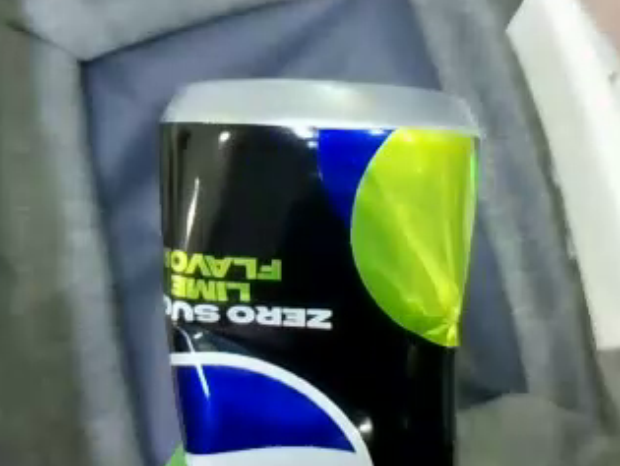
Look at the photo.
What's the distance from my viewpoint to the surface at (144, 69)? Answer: 339 mm.
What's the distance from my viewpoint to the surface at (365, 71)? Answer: 322 mm.
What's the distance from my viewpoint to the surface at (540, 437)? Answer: 261 mm.
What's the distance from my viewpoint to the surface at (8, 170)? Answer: 283 mm.
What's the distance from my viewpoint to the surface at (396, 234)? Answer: 97 mm.
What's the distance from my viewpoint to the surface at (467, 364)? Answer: 283 mm.
